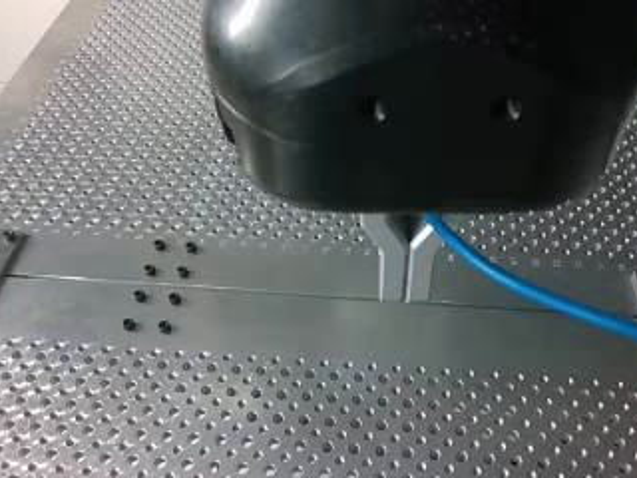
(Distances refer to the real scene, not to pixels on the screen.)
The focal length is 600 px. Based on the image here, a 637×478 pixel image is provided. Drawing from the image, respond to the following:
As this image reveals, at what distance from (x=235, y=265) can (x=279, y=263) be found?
1.59 inches

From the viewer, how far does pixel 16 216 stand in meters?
0.620

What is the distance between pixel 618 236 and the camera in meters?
0.579

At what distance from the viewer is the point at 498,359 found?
0.492m

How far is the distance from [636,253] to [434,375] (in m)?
0.244

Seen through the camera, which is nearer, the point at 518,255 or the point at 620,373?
the point at 620,373

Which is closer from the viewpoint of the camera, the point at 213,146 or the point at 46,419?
the point at 46,419

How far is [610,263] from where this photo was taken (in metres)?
0.556

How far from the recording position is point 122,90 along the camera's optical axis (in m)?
0.759

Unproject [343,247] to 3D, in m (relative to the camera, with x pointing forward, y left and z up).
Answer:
(0.579, -0.024, -0.009)

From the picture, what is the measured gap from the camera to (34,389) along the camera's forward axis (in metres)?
0.490

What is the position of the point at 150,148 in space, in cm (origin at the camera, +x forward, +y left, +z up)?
(68.5, 18.4, 9.9)

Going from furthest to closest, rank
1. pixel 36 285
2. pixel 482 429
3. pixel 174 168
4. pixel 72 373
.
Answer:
pixel 174 168
pixel 36 285
pixel 72 373
pixel 482 429

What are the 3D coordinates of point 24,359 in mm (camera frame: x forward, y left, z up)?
(508, 238, -98)

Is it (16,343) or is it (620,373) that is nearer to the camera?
(620,373)

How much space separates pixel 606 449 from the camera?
17.25 inches

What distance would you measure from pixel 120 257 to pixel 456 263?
315mm

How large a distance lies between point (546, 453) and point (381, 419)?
126 mm

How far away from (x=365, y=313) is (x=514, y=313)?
132 millimetres

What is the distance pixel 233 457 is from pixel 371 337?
14.6 centimetres

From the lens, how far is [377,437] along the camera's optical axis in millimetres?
451

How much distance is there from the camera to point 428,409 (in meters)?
0.465

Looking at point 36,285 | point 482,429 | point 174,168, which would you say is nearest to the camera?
point 482,429
